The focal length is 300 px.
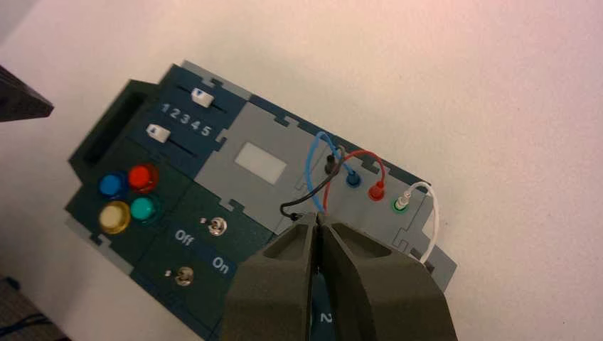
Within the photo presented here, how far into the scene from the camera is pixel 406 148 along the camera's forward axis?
1.225 ft

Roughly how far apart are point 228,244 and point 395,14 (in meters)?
0.387

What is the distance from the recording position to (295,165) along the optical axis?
0.293 metres

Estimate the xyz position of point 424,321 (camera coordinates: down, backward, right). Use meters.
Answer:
(0.036, -0.070, 0.029)

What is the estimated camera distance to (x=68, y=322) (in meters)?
0.373

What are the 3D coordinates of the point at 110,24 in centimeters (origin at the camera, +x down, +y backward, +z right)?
(-24.5, -50.9, -32.2)

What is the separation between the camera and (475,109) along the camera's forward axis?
0.375 metres

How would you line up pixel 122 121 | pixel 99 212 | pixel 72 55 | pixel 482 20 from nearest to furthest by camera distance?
1. pixel 99 212
2. pixel 122 121
3. pixel 482 20
4. pixel 72 55

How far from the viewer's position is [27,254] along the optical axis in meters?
0.407

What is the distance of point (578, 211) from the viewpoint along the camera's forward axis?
1.071 feet

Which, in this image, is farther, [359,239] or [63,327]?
[63,327]

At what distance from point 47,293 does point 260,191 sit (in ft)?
1.101

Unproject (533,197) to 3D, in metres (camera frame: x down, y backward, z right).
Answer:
(0.033, -0.336, 0.262)

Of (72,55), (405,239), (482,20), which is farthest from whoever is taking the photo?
(72,55)

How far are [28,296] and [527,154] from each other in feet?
2.123

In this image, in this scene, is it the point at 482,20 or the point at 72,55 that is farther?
the point at 72,55

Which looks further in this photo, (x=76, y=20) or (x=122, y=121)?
(x=76, y=20)

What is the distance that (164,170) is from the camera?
310mm

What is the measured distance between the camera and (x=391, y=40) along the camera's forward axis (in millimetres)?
421

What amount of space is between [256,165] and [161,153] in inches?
4.14

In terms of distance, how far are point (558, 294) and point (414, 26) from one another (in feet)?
1.193

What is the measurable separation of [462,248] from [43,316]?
0.516 meters

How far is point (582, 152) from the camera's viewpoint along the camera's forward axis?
1.124ft
